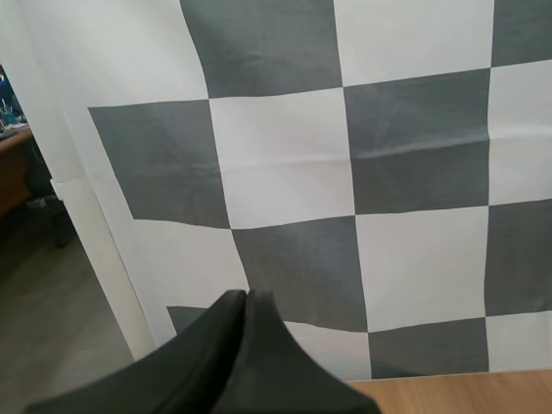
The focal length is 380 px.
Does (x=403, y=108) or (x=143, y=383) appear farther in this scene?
(x=403, y=108)

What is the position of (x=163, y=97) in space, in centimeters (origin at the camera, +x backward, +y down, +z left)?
(-43.8, -12.5, 12.7)

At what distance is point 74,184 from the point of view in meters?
0.49

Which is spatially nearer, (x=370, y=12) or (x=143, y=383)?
(x=143, y=383)

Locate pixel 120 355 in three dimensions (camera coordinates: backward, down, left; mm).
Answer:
(-1648, 641, 666)

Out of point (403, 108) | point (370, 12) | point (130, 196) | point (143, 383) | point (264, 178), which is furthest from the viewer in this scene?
point (130, 196)

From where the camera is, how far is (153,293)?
585 mm

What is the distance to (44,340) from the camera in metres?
1.81

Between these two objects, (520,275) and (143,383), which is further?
(520,275)

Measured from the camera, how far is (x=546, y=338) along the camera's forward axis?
0.48 metres

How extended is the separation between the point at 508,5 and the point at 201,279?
0.48 m

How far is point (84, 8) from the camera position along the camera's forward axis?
412mm

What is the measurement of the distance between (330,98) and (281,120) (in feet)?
0.20

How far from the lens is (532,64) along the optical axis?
0.38 meters

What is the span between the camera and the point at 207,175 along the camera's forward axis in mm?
463

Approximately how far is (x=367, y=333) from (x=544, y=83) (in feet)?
1.18

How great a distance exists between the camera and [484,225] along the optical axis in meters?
0.45

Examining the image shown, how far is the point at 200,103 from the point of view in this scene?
436 mm

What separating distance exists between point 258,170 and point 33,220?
10.968 ft

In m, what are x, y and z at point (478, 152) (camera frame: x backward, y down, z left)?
(-0.422, -0.062, -0.229)

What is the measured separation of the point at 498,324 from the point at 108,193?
545 millimetres

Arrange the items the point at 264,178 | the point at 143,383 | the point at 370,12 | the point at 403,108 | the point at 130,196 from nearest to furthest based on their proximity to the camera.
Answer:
the point at 143,383 < the point at 370,12 < the point at 403,108 < the point at 264,178 < the point at 130,196

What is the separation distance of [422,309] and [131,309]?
1.399ft
